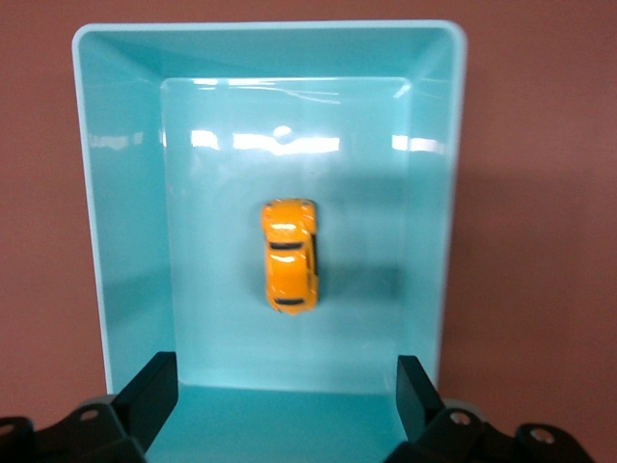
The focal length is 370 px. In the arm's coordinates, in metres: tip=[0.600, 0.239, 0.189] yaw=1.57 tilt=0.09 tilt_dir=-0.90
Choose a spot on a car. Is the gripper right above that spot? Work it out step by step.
Car: pixel (290, 256)
Going straight down, the gripper lands at: (312, 280)
Gap right in the image ≈ -0.017 m
Gap up in the image ≈ 0.023 m
Image right, in the arm's axes = (cos(yaw), sin(yaw)) = (cos(1.57), sin(1.57)) = (0.001, 1.000)
Image up, in the arm's axes = (-sin(yaw), cos(yaw)) = (-1.000, 0.001)
Move = gap right × image right + gap up × image up = -0.017 × (0.001, 1.000) + 0.023 × (-1.000, 0.001) = (-0.023, -0.017) m
Goal = tip + move = (0.600, 0.239) + (-0.023, -0.017) = (0.577, 0.222) m
Length of the move = √((-0.023)² + (-0.017)²) = 0.029 m
Lined up (within 0.02 m)? 0.029 ≥ 0.02, so no
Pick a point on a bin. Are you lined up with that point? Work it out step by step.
Bin: pixel (125, 240)
Going straight down, the gripper lands at: (312, 280)
Gap right in the image ≈ -0.146 m
Gap up in the image ≈ 0.041 m
Image right, in the arm's axes = (cos(yaw), sin(yaw)) = (cos(1.57), sin(1.57)) = (0.001, 1.000)
Image up, in the arm's axes = (-sin(yaw), cos(yaw)) = (-1.000, 0.001)
Move = gap right × image right + gap up × image up = -0.146 × (0.001, 1.000) + 0.041 × (-1.000, 0.001) = (-0.041, -0.146) m
Goal = tip + move = (0.600, 0.239) + (-0.041, -0.146) = (0.559, 0.093) m
Length of the move = √((-0.041)² + (-0.146)²) = 0.152 m
Lined up (within 0.02 m)? 0.152 ≥ 0.02, so no
